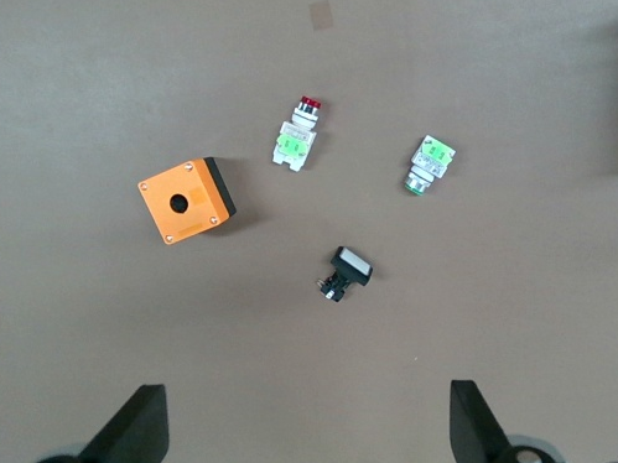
Query: Has the spot at pixel <71, 320> got more than 30 cm of space between it and the camera?
Result: Yes.
Query: Need to know the nearer one: the spot at pixel <365, 3> or the spot at pixel <331, 305>.
Result: The spot at pixel <365, 3>, it seems.
Query: what depth is the spot at pixel <140, 139> at
Result: Depth: 59.5 cm.
Query: how far between the spot at pixel <71, 320> and the spot at pixel <331, 305>
Result: It comes to 35.3 cm.
Query: Tell me the distance from the viewpoint to the spot at pixel <238, 16>.
Result: It's 54.2 cm away.
